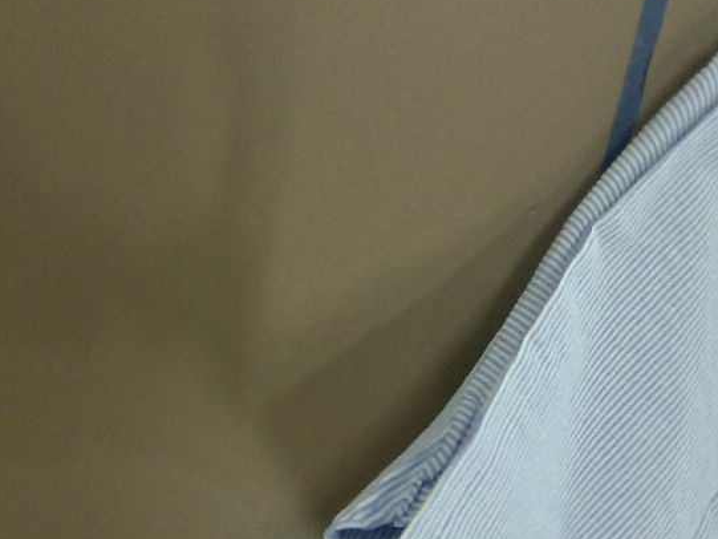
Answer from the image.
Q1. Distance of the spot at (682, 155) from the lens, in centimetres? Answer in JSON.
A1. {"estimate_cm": 22.3}

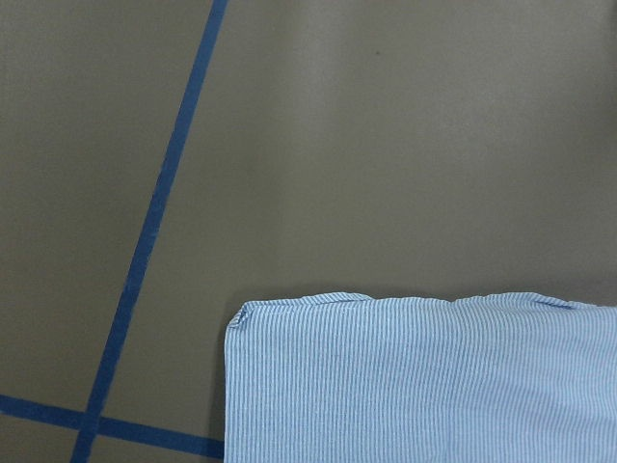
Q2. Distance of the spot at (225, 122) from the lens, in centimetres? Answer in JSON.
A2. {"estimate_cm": 30.6}

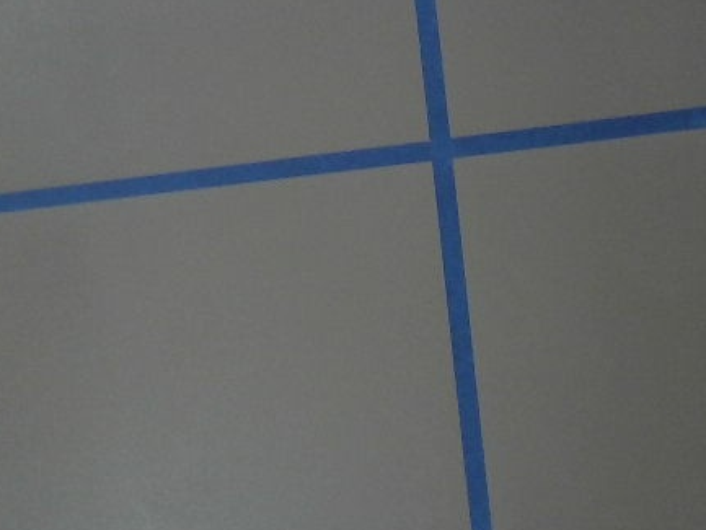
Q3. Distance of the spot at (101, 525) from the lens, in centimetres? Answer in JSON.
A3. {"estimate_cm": 37.8}

